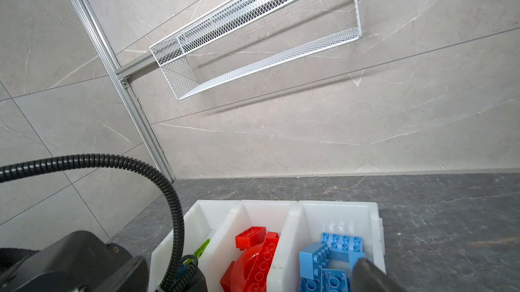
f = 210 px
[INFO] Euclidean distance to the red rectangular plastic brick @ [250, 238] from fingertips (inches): 11.4
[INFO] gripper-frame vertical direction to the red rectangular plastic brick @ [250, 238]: down
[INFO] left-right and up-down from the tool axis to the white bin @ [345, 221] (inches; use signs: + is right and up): (6.0, -6.2)
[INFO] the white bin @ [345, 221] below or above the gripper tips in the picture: above
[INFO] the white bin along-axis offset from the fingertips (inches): 7.1
